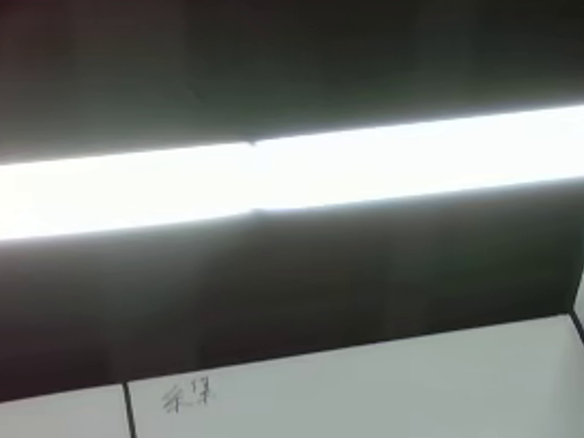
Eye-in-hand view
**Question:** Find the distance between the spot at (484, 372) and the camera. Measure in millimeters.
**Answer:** around 1127 millimeters

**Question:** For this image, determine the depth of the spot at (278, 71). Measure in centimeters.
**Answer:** around 306.2 centimeters

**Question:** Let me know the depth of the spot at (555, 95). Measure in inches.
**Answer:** around 126.7 inches

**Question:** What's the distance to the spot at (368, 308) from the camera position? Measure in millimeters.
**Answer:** around 3602 millimeters

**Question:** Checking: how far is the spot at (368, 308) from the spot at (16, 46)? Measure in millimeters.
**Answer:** around 1215 millimeters

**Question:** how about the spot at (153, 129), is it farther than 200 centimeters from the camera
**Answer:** yes

